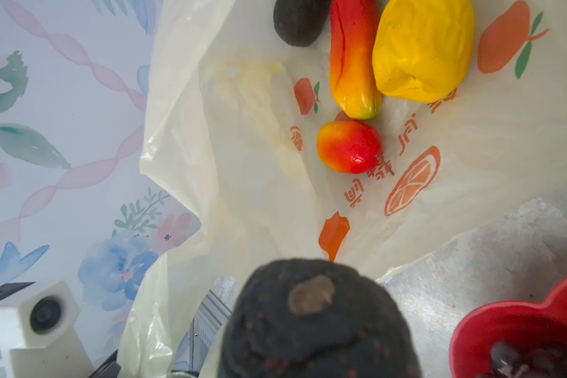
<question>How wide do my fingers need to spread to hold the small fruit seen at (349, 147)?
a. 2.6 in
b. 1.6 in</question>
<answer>a</answer>
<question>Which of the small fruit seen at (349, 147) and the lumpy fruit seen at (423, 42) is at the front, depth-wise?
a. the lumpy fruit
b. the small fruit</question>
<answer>a</answer>
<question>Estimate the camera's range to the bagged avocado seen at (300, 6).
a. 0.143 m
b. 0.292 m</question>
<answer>b</answer>
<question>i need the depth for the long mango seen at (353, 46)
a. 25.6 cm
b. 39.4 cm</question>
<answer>a</answer>
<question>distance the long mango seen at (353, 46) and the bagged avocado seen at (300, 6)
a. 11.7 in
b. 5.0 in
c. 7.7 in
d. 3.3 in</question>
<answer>d</answer>
